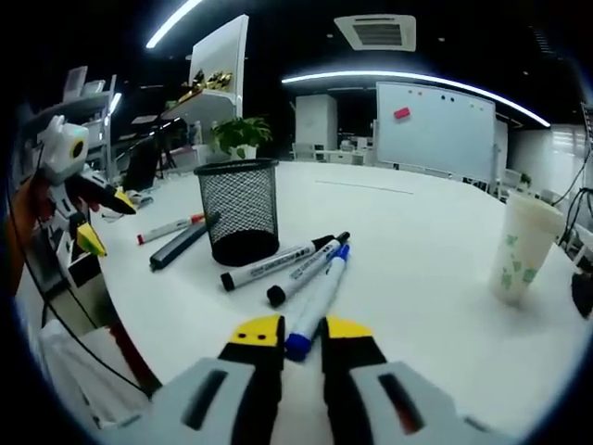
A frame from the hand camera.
closer one? the blue marker at pixel x=315, y=300 / the potted plant at pixel x=243, y=134
Answer: blue marker
depth from camera for the grey laser pointer at pixel x=181, y=246
Answer in cm.
Answer: 20.5
Check: the red-capped whiteboard marker at pixel x=166, y=229 nearer than 20cm to camera?
Answer: no
What's the camera-distance offset of point x=253, y=154 beyond point x=372, y=274? Answer in cm.
Answer: 86.9
